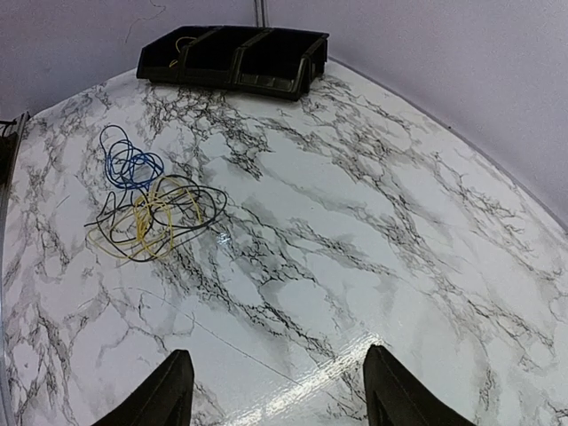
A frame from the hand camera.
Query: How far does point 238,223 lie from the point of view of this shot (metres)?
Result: 0.338 metres
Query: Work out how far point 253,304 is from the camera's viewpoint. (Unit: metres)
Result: 0.276 metres
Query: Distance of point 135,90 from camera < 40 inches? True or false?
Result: True
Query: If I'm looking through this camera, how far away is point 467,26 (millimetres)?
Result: 342 millimetres
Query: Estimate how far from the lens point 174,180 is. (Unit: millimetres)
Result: 388 millimetres
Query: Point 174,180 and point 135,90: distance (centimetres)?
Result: 34.0 centimetres
